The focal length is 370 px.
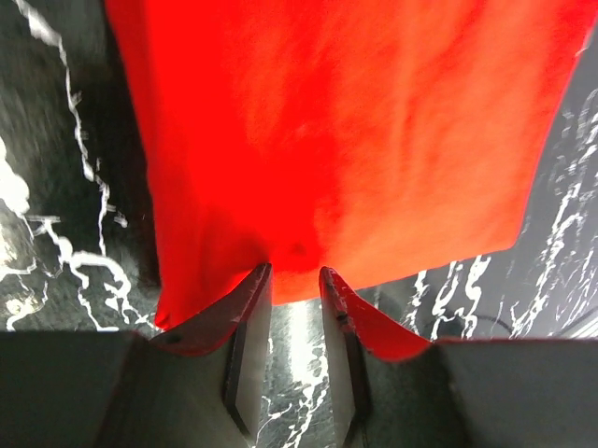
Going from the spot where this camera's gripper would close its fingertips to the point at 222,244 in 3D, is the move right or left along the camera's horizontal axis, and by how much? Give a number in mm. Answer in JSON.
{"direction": "left", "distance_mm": 31}

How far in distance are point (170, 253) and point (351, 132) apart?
9.2cm

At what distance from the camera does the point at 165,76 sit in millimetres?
120

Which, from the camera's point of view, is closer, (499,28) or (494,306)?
(499,28)

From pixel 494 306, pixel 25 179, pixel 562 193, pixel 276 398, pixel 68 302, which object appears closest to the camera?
pixel 25 179

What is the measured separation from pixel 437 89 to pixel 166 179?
0.128 meters

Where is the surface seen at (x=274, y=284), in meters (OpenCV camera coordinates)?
(-0.013, 0.027, 0.175)

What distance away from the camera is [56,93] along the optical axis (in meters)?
0.114

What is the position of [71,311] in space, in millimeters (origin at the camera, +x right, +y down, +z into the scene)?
(-92, 34, 146)

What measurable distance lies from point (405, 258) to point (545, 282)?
0.300 meters

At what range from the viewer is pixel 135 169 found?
0.136 metres

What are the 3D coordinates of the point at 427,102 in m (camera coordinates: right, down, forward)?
(0.059, -0.059, 0.169)

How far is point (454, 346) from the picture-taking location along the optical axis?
0.033 m

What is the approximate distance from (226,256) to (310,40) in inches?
3.63

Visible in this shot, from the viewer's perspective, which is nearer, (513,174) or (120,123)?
(120,123)

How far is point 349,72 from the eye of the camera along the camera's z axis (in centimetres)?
14.7

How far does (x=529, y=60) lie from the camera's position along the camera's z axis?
192mm

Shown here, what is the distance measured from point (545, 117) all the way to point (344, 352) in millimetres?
219

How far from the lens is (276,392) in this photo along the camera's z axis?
9.36 inches

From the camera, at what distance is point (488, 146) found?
0.203 m

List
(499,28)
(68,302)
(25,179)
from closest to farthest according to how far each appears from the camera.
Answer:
(25,179) < (68,302) < (499,28)

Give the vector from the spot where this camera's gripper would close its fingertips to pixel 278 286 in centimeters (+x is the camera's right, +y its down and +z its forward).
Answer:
(-0.9, 0.9, 2.8)

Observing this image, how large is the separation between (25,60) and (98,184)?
0.043 metres

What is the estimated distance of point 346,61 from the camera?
14.4 centimetres

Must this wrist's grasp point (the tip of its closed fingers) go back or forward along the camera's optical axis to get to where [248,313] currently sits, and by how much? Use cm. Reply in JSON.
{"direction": "back", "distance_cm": 5.8}

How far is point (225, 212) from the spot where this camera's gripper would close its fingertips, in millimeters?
38

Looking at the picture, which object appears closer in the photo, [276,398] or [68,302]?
[68,302]
